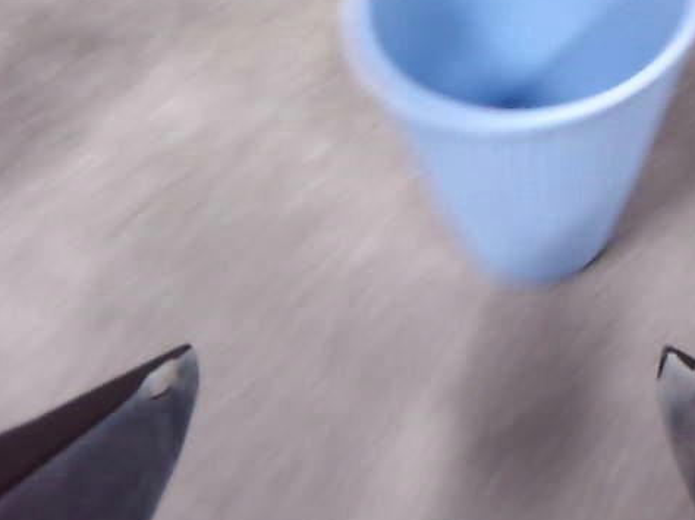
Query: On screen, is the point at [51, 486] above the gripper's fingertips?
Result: No.
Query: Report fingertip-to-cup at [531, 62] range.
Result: The separation between the fingertips and the cup at [531, 62] measures 125 millimeters.
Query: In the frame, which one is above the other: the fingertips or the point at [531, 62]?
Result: In the frame, the point at [531, 62] is above the fingertips.
